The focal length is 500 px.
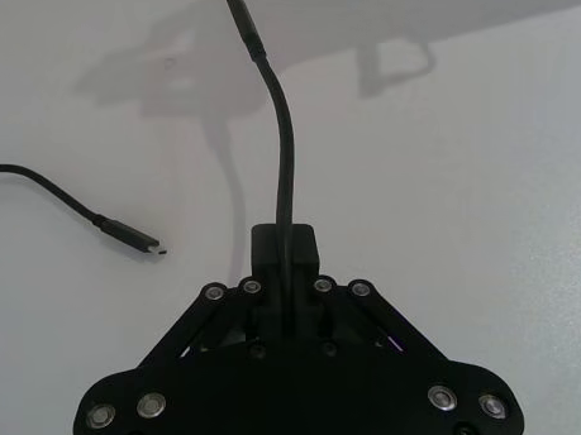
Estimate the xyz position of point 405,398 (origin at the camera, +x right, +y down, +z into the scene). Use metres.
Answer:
(0.023, 0.037, 0.104)

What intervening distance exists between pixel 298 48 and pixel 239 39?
37mm

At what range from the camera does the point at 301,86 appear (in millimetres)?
275

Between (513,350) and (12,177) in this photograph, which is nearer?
(513,350)

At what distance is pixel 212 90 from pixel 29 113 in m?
0.107

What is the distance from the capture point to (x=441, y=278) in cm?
22.0

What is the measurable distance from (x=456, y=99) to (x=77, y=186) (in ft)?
0.669

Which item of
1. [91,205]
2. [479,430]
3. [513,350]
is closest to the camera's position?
[479,430]

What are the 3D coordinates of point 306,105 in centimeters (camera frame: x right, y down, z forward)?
(0.9, -6.1, 26.8)

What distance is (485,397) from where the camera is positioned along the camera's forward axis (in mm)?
107

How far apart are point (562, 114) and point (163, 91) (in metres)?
0.213

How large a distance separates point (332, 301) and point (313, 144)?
125 mm

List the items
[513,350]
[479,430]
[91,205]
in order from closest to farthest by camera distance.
[479,430] → [513,350] → [91,205]

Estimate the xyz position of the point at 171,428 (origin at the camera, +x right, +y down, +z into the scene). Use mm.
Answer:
(-23, 40, 96)

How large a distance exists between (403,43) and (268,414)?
243 mm

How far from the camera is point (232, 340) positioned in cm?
13.7

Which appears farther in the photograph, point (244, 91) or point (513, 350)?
point (244, 91)

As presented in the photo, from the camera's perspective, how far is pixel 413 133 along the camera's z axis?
0.256m

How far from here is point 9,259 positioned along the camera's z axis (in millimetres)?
237

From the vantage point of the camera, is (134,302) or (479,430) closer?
(479,430)

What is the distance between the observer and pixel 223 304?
144 mm

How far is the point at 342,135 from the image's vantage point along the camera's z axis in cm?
25.7

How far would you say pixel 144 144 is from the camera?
26.2cm
